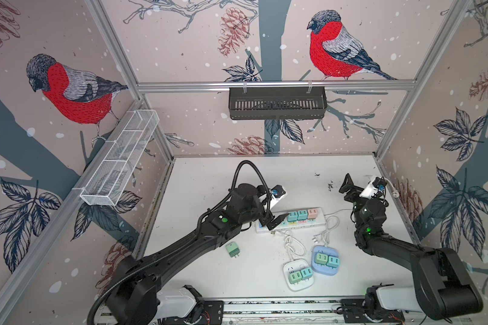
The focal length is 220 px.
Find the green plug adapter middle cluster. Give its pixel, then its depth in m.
(295, 277), 0.755 m
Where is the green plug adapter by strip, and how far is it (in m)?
(320, 258), 0.797 m
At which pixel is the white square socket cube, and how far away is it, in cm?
(298, 274), 75.9 cm
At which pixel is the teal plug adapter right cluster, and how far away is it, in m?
(306, 273), 0.763 m
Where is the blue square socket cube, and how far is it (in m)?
(317, 269), 0.820 m
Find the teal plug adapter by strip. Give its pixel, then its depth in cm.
(334, 262), 78.7 cm
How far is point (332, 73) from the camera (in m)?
0.938
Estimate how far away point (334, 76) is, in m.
0.949
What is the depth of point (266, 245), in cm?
89.7
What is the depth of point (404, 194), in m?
1.060
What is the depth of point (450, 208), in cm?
77.8
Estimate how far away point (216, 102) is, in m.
1.032
